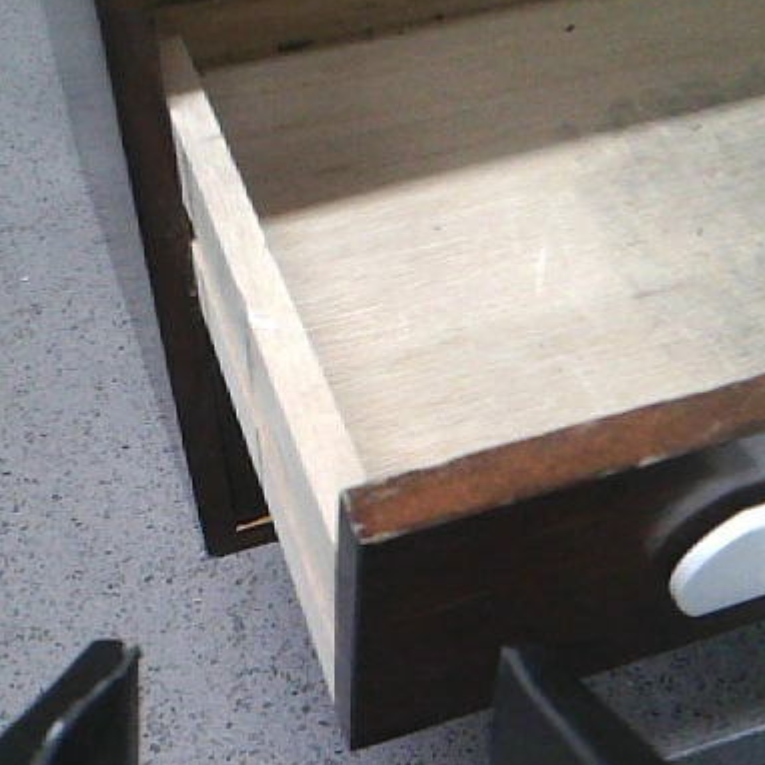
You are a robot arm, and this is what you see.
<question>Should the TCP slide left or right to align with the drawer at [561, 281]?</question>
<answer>Right, that's it.</answer>
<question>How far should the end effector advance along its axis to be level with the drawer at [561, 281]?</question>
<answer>The drawer at [561, 281]: 173 millimetres.</answer>
